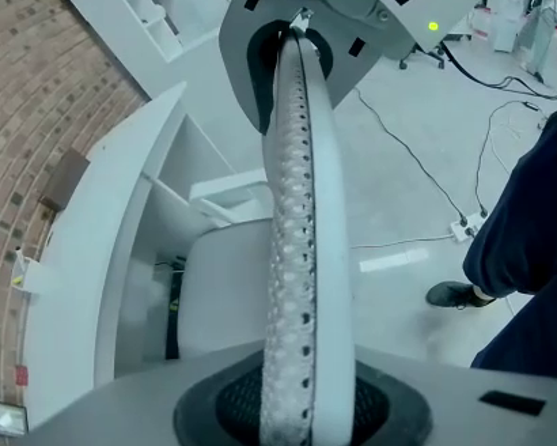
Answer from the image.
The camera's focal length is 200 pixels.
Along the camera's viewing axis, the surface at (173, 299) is 100.0 centimeters out.
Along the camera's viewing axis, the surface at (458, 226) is 70.5 centimeters out.
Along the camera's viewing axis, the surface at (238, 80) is 13.8 centimeters out.
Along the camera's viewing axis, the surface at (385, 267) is 77.9 centimeters out.
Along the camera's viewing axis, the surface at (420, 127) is 103.9 centimeters out.
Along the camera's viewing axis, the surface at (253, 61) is 12.6 centimeters out.
